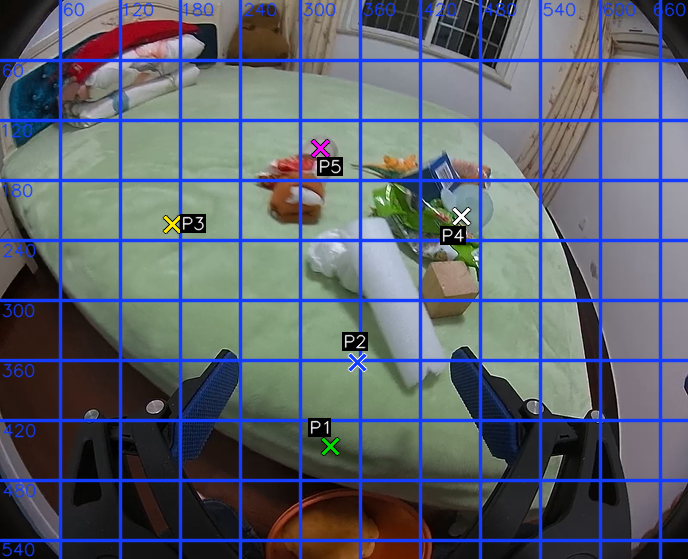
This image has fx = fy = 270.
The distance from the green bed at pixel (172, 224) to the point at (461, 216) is 32.4 cm.
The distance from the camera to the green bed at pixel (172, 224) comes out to 22.8 cm.
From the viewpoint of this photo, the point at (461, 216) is 29.0 cm away.
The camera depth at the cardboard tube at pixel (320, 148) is 31.4 cm.
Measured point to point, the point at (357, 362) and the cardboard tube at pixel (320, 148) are 26.9 cm apart.
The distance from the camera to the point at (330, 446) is 15.6 cm.
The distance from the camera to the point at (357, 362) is 17.5 cm.
